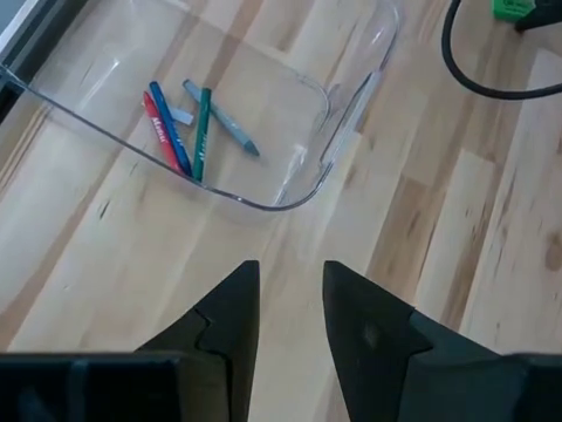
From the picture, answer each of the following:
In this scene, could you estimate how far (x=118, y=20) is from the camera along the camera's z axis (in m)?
0.327

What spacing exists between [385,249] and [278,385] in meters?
0.138

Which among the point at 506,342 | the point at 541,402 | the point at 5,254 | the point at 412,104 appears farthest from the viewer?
the point at 412,104

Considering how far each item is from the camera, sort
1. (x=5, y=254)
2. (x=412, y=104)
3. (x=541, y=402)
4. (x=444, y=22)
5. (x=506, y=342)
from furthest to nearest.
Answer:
(x=444, y=22), (x=412, y=104), (x=506, y=342), (x=5, y=254), (x=541, y=402)

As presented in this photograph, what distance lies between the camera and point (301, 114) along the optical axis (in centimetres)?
33.5

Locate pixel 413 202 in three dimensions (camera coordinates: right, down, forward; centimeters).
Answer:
(11.4, -0.7, 33.3)

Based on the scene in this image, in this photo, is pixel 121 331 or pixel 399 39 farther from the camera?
pixel 399 39

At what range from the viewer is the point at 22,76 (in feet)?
0.969

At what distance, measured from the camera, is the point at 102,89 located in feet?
1.020

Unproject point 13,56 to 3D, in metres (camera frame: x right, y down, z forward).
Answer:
(-0.214, -0.123, 0.290)

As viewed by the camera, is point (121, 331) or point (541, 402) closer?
point (541, 402)

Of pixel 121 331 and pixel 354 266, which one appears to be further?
pixel 354 266

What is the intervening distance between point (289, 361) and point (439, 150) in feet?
0.738

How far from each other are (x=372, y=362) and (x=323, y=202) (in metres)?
0.251

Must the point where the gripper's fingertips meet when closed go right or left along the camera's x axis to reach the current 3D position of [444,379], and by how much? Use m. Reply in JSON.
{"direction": "right", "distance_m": 0.017}

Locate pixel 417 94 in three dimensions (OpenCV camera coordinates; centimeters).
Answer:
(12.6, -10.8, 35.8)

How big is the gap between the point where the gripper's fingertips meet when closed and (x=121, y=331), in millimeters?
214

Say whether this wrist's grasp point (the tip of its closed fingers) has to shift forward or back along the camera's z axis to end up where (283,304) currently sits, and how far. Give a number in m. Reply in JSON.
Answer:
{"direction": "forward", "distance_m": 0.186}

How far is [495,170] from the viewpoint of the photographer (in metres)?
0.352

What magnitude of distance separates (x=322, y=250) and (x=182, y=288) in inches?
4.53

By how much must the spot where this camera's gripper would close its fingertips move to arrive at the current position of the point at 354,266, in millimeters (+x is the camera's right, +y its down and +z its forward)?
(54, 25, 201)

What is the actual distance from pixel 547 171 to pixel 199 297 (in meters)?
0.333

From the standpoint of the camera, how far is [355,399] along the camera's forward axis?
0.269 feet

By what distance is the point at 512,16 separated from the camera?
39.4cm

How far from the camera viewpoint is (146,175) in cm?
30.1

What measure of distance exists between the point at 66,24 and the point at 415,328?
372 mm

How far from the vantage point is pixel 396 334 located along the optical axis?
6.6cm
